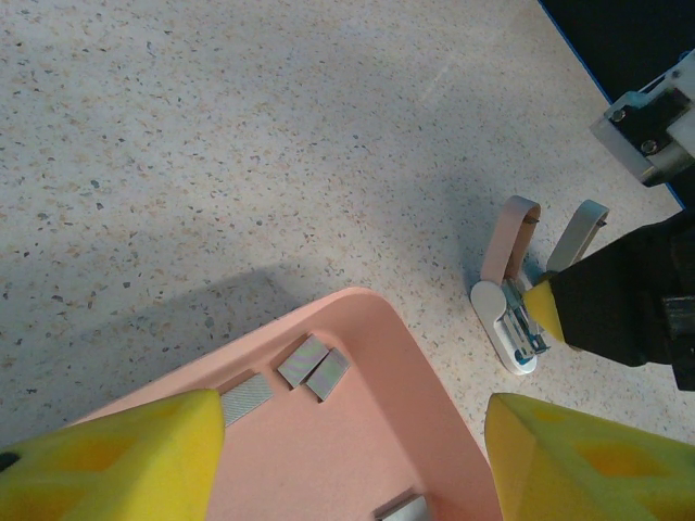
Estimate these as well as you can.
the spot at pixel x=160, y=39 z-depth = 25 centimetres
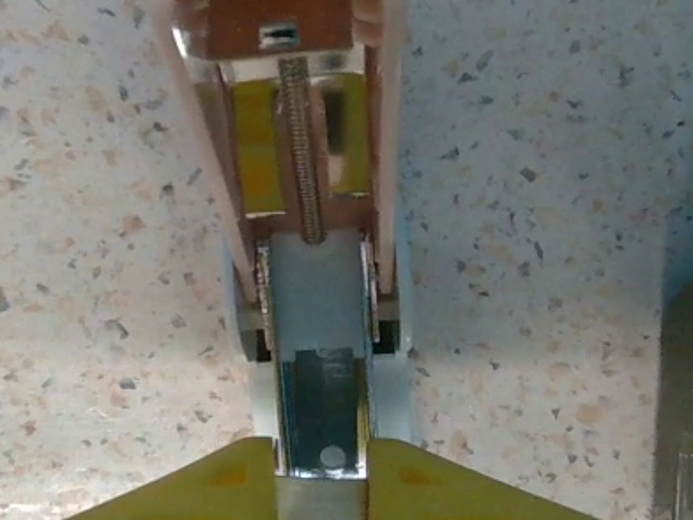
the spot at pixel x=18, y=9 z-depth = 11 centimetres
